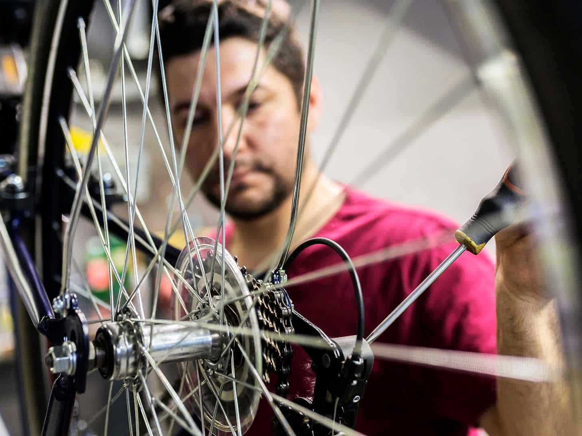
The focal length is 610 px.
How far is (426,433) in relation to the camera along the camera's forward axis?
66 centimetres

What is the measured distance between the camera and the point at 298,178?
1.11 feet

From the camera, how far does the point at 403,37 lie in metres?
1.49

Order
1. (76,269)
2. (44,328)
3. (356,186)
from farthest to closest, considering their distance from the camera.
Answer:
(76,269), (44,328), (356,186)

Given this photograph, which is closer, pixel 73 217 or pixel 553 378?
pixel 553 378

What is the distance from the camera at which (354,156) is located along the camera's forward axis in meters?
1.66

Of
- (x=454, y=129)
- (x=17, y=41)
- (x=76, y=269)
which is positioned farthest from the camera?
(x=454, y=129)

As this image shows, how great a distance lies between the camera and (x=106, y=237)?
0.49 m

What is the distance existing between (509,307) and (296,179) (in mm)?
206

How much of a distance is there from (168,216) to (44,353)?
0.76ft

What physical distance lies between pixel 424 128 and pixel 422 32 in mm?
1229

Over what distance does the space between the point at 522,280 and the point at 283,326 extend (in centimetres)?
18

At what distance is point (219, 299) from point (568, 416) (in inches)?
10.1

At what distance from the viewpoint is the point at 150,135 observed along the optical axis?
200 centimetres

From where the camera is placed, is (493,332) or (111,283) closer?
(111,283)

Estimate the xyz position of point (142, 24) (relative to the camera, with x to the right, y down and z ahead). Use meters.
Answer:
(-0.47, -0.61, 1.90)

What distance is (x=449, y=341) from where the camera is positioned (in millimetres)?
616

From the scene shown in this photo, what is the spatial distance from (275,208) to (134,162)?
55.3 inches

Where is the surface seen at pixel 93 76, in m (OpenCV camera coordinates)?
(-0.63, -0.46, 1.93)

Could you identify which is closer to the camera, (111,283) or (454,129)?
(111,283)

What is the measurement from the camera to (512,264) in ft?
1.36

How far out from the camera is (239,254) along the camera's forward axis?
0.88 m

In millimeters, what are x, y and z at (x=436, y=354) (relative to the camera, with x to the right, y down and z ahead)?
(108, 102, 457)
